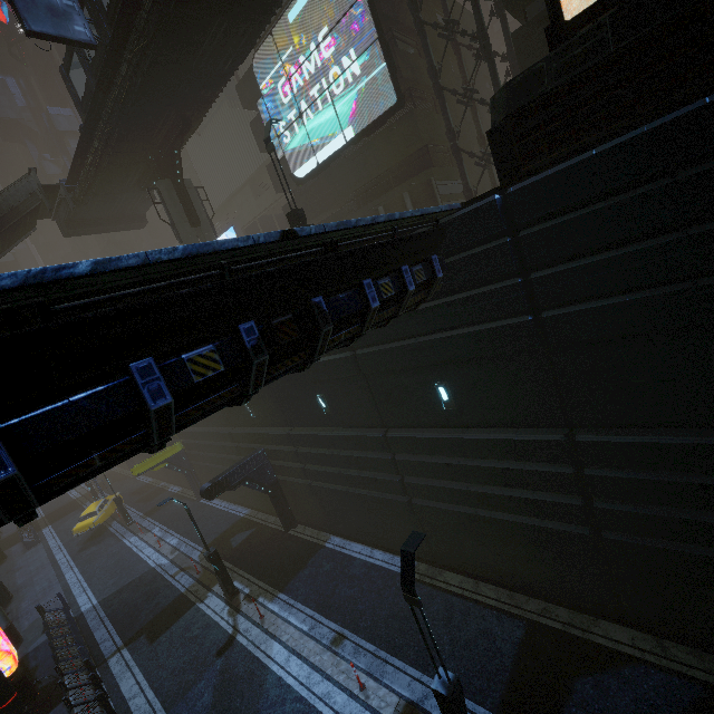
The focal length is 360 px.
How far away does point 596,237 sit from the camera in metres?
6.96

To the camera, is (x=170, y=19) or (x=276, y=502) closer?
(x=170, y=19)

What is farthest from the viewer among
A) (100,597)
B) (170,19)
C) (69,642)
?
(100,597)

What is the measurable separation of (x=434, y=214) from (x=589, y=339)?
4.57m

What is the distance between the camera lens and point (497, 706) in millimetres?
9133

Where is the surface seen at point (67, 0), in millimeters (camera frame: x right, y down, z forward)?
(-11917, -14672, 14695)

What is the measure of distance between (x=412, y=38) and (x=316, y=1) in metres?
5.52

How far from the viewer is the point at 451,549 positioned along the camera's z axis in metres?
13.2

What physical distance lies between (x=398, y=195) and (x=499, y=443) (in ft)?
52.1

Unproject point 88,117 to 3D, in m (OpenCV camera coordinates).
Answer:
(-13.77, -12.29, 18.33)

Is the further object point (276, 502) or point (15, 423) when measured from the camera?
point (276, 502)

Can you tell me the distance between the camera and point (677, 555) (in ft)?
26.9

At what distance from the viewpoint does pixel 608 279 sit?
279 inches

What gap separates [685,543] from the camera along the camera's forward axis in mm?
8148

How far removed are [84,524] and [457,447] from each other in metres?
31.1

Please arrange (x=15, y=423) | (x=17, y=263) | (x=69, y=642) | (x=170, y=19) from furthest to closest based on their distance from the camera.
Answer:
(x=17, y=263) > (x=69, y=642) > (x=170, y=19) > (x=15, y=423)

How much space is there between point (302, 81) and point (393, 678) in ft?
93.7

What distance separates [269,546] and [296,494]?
3.04 m

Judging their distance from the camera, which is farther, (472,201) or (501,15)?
(501,15)

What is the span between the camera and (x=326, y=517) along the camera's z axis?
18188mm

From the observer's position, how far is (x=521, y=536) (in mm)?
10750

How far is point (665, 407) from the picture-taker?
7.48m

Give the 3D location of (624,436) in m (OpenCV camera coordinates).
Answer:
(6.02, 1.80, 8.05)
